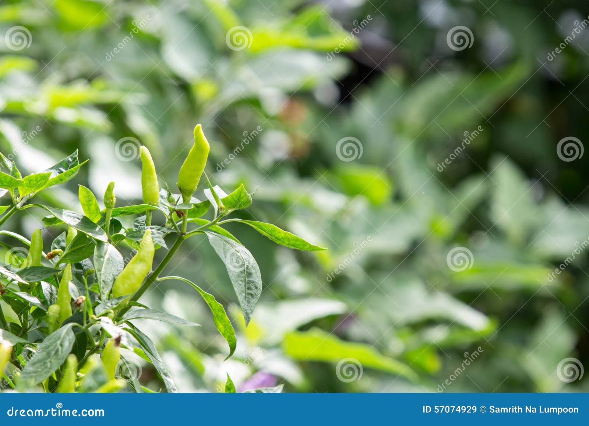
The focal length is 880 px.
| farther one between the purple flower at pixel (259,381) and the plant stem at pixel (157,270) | purple flower |
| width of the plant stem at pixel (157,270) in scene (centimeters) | 0.3 |
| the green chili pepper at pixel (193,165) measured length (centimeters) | 3.0 |
